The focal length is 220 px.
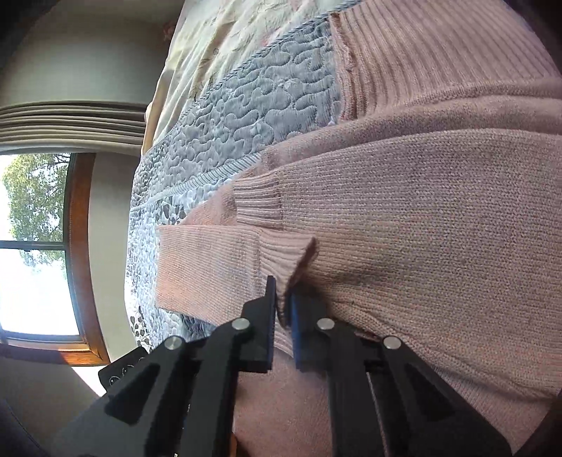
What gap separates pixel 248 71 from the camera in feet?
0.735

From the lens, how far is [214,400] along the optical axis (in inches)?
1.71

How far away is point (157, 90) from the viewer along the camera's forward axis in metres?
0.498

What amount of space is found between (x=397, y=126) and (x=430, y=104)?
2.6 centimetres

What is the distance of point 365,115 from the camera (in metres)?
0.121

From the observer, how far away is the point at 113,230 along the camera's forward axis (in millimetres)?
1054

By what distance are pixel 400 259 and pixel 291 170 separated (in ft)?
0.329

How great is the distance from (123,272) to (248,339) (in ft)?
4.764

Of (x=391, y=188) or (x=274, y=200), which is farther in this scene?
(x=274, y=200)

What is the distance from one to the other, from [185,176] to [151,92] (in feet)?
4.337

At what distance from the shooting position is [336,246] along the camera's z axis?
133 millimetres

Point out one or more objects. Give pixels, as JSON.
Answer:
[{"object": "hem", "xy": [439, 53]}]

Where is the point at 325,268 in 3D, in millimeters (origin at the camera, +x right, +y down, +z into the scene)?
(29, 24, 138)

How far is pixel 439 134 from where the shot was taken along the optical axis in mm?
81

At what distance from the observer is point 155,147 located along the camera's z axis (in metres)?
0.492

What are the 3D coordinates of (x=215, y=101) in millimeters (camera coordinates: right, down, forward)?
(-102, -196, 276)

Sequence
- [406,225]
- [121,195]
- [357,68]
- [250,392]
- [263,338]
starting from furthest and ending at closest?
[121,195], [250,392], [357,68], [406,225], [263,338]

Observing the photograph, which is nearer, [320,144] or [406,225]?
[406,225]
